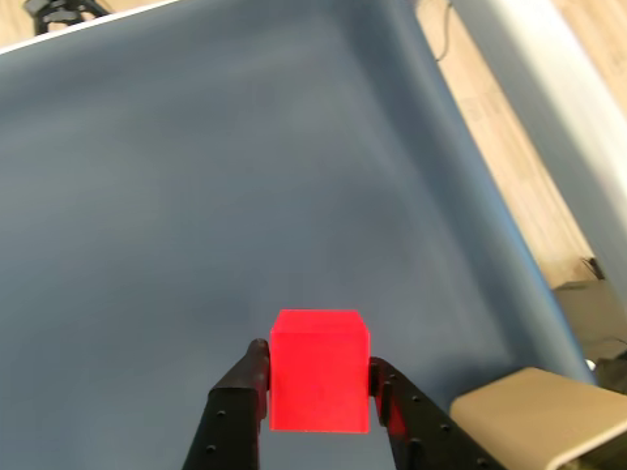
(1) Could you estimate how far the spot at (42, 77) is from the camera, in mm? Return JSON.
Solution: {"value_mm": 191}
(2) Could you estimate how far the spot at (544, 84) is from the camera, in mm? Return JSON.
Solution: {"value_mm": 156}
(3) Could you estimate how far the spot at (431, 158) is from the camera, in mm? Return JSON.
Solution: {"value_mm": 213}
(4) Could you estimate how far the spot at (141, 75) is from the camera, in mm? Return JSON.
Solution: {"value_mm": 198}
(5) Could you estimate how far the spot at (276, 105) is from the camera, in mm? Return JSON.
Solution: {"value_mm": 205}
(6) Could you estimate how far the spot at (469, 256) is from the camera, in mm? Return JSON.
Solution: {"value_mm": 216}
